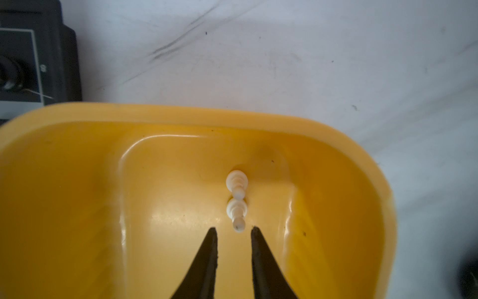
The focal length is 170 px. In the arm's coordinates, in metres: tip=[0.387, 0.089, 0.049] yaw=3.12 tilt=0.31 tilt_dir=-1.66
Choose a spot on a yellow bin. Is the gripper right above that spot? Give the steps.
Yellow bin: pixel (115, 194)
Where the gripper would land: (230, 215)
Offset right in the image ≈ -0.082 m
Offset up in the image ≈ 0.010 m
Image right, in the arm's axes = (cos(yaw), sin(yaw)) = (cos(3.12), sin(3.12)) = (-1.000, 0.022)
Image up, in the arm's axes = (-sin(yaw), cos(yaw)) = (-0.022, -1.000)
Move = offset right × image right + offset up × image up = -0.082 × (-1.000, 0.022) + 0.010 × (-0.022, -1.000) = (0.082, -0.012) m
Target = tip + move = (0.387, 0.089) + (0.082, -0.012) = (0.469, 0.077) m
Length of the move = √(0.082² + (-0.012)²) = 0.083 m
Lined up (within 0.02 m)? 0.083 ≥ 0.02, so no
